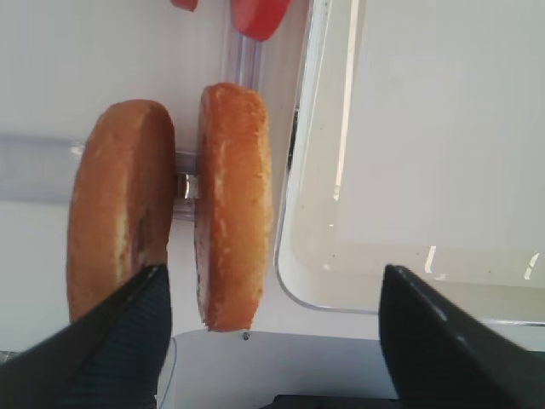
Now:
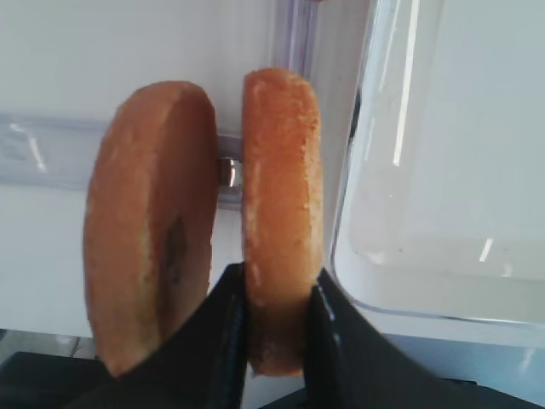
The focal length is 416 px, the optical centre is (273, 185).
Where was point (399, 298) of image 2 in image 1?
[335, 298]
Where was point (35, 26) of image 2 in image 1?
[8, 52]
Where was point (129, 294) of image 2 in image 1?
[107, 268]
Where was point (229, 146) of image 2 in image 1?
[185, 162]
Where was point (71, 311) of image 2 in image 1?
[20, 328]
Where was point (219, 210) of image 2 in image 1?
[174, 220]
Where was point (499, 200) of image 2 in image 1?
[413, 211]
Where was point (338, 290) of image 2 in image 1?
on the gripper
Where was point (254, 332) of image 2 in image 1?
moved
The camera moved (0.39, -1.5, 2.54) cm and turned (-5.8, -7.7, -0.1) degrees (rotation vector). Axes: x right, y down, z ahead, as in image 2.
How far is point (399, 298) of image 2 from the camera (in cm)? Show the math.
In image 1: (335, 298)
Lens distortion: small
Corrected for the turn = (335, 298) rotated by (5.8, 7.7, 0.1) degrees = (391, 257)
Shift in y = 257 - 298 = -41 px
Pixels from centre = 257 - 185 = 72 px
Depth = (focal length × move down - pixels from centre × move ahead) / shift = (416 × (-1.5) - 72 × 2.54) / (-41) = (-624 - 182.88) / (-41) = -806.88 / (-41) = 19.7 cm
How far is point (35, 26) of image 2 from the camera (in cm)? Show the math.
In image 1: (8, 52)
Lens distortion: small
Corrected for the turn = (8, 52) rotated by (5.8, 7.7, 0.1) degrees = (73, 15)
Shift in x = 73 - 35 = 38 px
Pixels from centre = 73 - 273 = -200 px
Depth = (focal length × move right - pixels from centre × move ahead) / shift = (416 × 0.39 - (-200) × 2.54) / 38 = (162.24 - (-508)) / 38 = 670.24 / 38 = 17.6 cm
